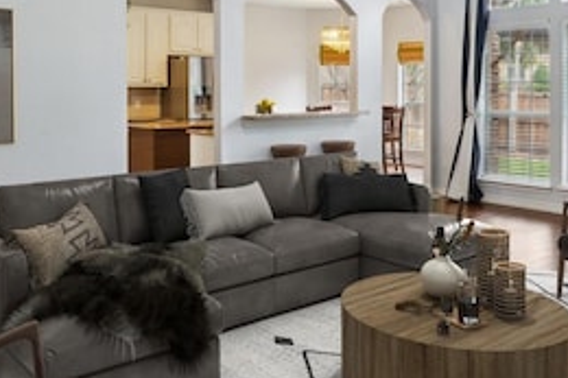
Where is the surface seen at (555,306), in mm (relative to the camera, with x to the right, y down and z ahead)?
(1193, 503, 2870)

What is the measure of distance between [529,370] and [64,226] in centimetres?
222

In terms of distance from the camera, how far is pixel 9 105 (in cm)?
480

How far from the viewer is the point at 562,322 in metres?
2.70

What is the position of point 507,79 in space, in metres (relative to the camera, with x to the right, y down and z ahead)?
(2.61, -1.27, 7.29)

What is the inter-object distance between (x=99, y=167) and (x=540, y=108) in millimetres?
4701

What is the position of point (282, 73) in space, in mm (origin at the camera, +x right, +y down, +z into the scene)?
(-2, -2047, 11194)

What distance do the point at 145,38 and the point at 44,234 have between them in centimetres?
588

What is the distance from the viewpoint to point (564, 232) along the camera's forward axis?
4265 millimetres

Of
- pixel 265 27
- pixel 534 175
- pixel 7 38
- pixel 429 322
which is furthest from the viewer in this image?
pixel 265 27

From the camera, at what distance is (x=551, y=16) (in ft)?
21.9

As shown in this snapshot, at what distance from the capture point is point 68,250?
3.24m

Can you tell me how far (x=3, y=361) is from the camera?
2.95 metres

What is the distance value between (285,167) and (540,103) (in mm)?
3813

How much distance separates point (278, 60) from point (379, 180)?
682cm

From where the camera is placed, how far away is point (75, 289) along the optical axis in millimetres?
2917

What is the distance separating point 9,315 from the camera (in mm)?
3024

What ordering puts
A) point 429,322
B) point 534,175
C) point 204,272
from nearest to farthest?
point 429,322 < point 204,272 < point 534,175

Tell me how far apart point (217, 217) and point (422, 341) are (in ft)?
5.76

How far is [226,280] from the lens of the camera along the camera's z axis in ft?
11.9

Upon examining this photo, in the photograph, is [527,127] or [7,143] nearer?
[7,143]

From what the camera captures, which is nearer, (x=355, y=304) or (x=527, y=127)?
(x=355, y=304)

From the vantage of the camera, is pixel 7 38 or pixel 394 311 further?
pixel 7 38
